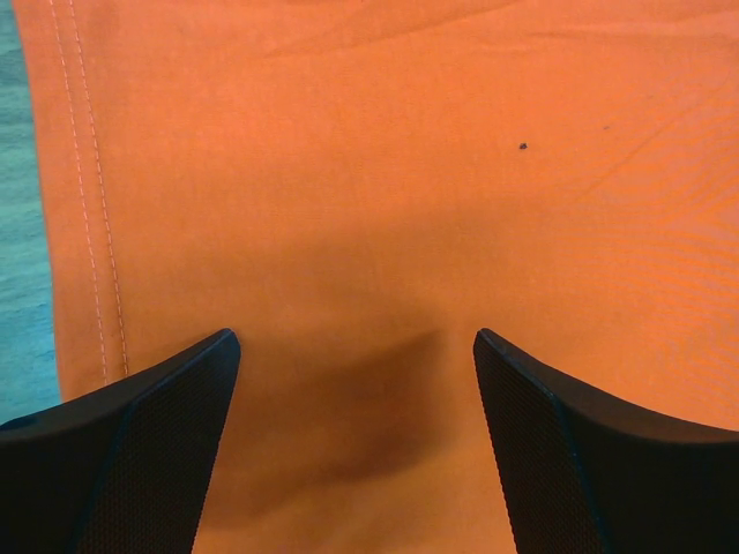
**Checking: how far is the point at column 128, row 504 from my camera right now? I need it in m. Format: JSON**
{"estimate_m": 0.084}

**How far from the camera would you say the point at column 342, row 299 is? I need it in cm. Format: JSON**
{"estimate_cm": 16.2}

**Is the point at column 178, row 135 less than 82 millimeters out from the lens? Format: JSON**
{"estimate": false}

